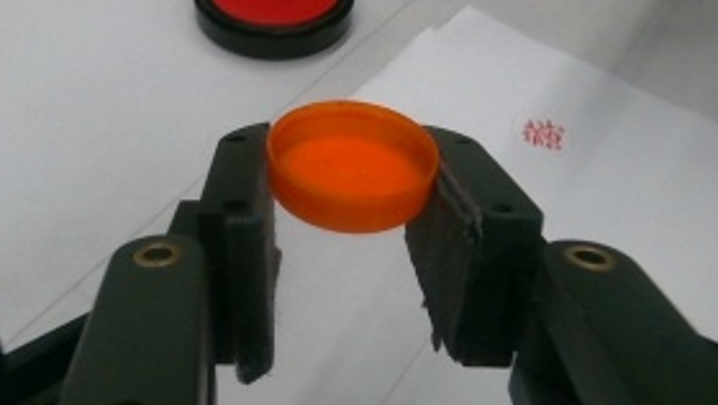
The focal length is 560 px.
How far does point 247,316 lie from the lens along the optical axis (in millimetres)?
77

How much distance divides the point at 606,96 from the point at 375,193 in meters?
0.20

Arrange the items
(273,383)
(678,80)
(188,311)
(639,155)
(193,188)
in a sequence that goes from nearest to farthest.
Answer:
1. (188,311)
2. (273,383)
3. (193,188)
4. (639,155)
5. (678,80)

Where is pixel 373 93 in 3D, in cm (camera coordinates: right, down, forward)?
(0.5, -4.3, 22.4)

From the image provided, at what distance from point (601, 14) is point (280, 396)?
23.1 cm

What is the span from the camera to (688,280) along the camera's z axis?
0.19 meters

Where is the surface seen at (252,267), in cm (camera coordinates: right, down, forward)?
(-1.5, 0.9, 7.5)

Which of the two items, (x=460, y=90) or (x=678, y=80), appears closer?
(x=460, y=90)

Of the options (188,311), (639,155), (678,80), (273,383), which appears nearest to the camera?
(188,311)

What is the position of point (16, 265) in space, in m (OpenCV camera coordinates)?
(-0.105, 0.019, 0.161)

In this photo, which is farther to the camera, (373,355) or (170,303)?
(373,355)

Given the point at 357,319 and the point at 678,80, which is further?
the point at 678,80

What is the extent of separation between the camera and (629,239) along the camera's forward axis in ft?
0.65

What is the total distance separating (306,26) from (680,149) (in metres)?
0.15

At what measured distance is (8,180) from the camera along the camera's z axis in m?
0.18

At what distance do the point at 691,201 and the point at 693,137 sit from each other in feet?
0.11

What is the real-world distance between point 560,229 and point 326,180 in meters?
0.14

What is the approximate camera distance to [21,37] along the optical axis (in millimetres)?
220

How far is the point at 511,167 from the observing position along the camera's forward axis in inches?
8.27

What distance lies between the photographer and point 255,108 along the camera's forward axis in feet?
0.70

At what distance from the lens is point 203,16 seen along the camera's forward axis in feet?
0.73

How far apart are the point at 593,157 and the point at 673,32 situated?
99mm

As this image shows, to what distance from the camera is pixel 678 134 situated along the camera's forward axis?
23.2cm
